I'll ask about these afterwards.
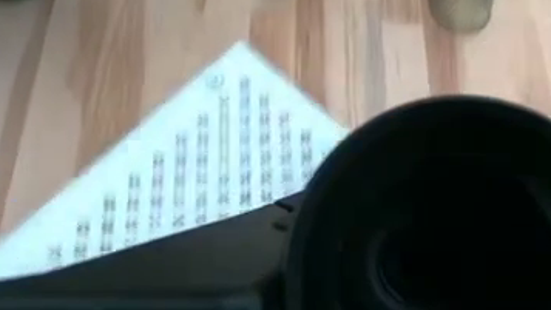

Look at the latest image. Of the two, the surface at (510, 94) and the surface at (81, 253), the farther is the surface at (510, 94).
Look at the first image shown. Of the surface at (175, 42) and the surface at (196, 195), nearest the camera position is the surface at (196, 195).
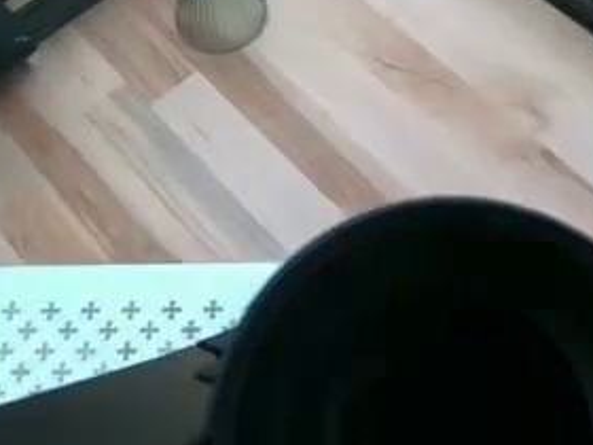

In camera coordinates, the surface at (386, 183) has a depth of 45 cm.
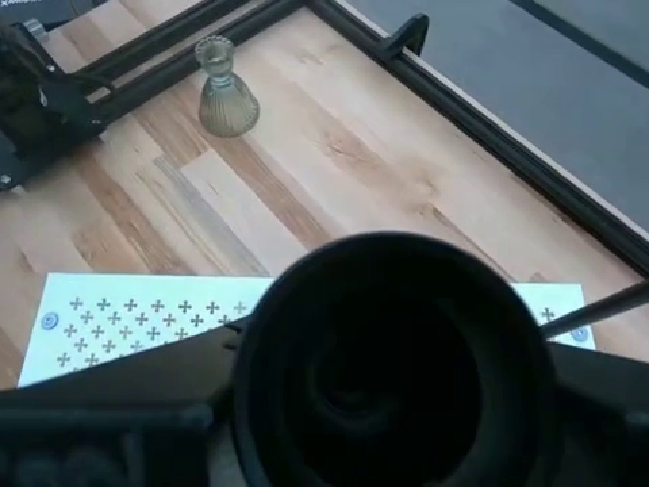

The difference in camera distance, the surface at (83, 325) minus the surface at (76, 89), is -23 cm.
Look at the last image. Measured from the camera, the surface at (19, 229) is 44 cm away.
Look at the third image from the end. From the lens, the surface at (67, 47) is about 48 cm away.
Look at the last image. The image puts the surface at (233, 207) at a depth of 45 cm.
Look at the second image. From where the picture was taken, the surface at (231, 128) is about 48 cm away.
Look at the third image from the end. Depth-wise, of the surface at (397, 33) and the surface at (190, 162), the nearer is the surface at (190, 162).
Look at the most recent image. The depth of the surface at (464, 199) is 47 cm.
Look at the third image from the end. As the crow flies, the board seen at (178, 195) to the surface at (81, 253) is 5 cm.
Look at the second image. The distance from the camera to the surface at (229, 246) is 45 cm.
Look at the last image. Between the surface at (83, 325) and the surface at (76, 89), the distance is 35 cm.
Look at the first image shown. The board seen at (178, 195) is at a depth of 28 cm.
